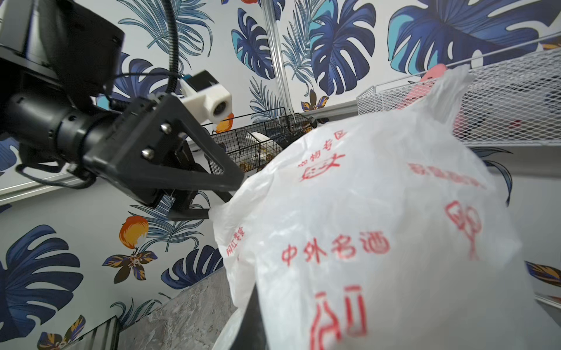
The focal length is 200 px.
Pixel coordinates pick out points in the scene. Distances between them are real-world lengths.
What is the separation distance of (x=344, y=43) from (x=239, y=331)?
2.138 feet

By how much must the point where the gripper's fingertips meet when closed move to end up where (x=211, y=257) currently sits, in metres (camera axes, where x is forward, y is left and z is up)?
(0.594, 0.213, -0.231)

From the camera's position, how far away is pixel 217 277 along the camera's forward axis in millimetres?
618

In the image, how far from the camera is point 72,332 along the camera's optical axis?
513mm

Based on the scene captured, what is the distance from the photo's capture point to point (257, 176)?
128mm

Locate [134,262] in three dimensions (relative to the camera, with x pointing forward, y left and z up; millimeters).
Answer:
(575, 402, -250)

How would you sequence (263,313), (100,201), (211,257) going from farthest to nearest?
(211,257) → (100,201) → (263,313)

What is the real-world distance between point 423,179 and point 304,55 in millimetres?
709

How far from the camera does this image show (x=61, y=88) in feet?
0.54

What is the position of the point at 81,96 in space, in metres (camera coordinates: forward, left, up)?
(0.169, 0.164, 0.060)

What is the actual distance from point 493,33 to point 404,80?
140 millimetres

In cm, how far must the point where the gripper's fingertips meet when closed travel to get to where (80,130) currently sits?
19.4

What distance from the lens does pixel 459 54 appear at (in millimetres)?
368

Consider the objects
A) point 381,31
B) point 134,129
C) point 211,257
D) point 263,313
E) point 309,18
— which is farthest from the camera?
point 211,257

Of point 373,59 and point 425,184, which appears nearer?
point 425,184

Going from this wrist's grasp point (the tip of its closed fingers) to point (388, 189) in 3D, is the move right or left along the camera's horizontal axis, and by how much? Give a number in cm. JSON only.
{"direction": "right", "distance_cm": 4.3}

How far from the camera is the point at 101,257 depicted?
535 mm

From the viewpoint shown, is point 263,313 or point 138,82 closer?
point 263,313

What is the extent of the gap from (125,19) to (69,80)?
519 millimetres

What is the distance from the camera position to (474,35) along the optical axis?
0.35 metres

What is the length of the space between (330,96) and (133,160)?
24.45 inches

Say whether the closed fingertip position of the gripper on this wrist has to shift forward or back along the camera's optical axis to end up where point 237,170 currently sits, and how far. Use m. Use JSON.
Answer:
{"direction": "forward", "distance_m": 0.072}

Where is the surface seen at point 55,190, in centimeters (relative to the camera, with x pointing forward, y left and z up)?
(47.3, 52.3, -4.2)

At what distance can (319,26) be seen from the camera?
0.59m

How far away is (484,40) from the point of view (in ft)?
1.11

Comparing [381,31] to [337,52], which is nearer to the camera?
[381,31]

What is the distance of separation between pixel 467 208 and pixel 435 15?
0.49m
